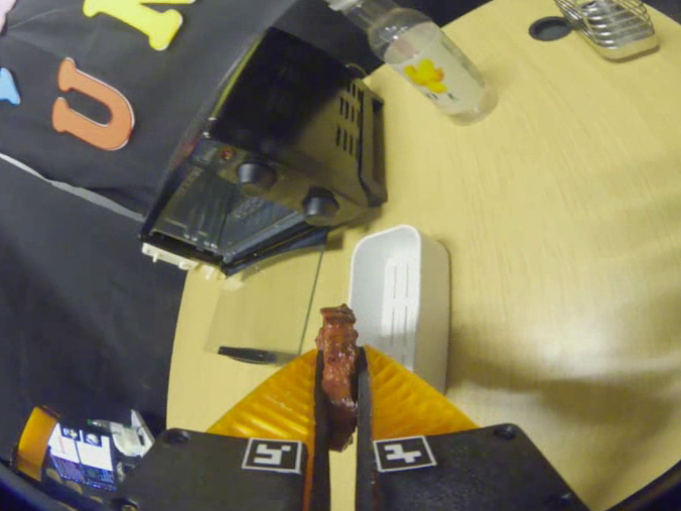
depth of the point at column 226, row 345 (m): 0.49
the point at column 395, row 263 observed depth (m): 0.28
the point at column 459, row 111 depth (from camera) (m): 0.26
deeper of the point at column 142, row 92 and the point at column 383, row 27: point at column 142, row 92
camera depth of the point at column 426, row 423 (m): 0.08
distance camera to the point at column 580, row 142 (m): 0.18
